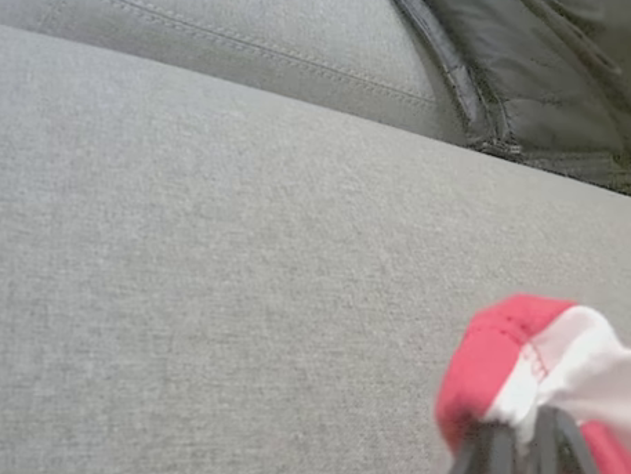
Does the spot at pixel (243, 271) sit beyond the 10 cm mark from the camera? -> yes
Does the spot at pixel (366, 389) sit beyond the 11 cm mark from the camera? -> yes
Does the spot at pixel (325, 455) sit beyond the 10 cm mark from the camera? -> yes
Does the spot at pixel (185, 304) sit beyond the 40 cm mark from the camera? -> no
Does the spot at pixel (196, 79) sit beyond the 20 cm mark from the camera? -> yes
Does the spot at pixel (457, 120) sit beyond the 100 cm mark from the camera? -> no
